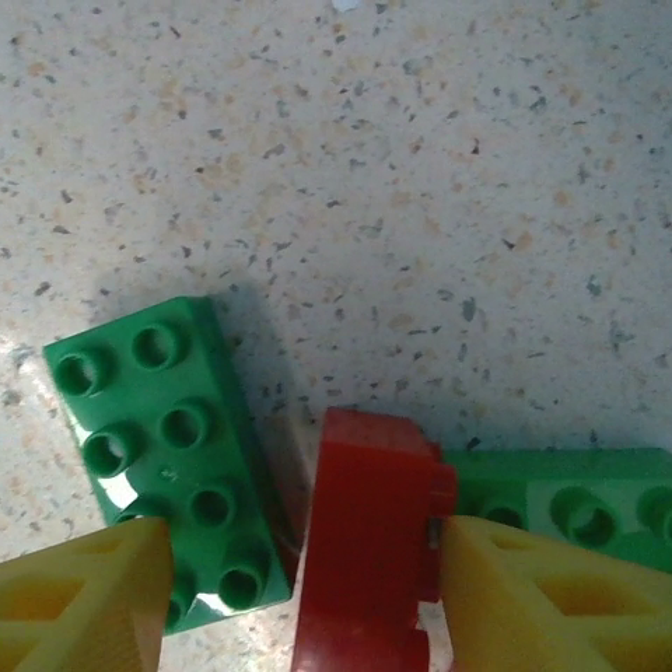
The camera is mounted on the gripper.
1. If a reach ended at the red lego at pixel x=382, y=479 instead of the green lego at pixel x=146, y=381, which way must the arm go to fix it, left or right?
Left
2. Which direction, right or left, would a camera pan that heads away from the green lego at pixel x=146, y=381?
Right
